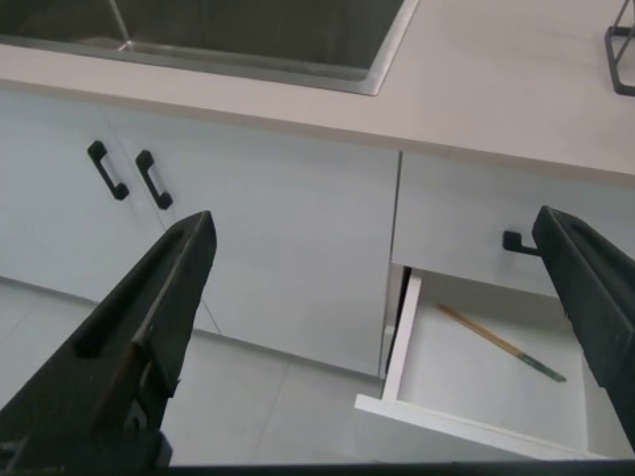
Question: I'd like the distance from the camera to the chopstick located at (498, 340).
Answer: About 66.9 centimeters

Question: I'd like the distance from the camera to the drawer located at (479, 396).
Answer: About 62.4 centimeters

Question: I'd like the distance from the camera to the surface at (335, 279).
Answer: About 63.6 centimeters

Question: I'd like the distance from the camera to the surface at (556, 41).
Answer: About 49.8 centimeters

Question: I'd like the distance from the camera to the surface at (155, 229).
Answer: About 68.2 centimeters

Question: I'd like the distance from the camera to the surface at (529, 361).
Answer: About 64.4 centimeters

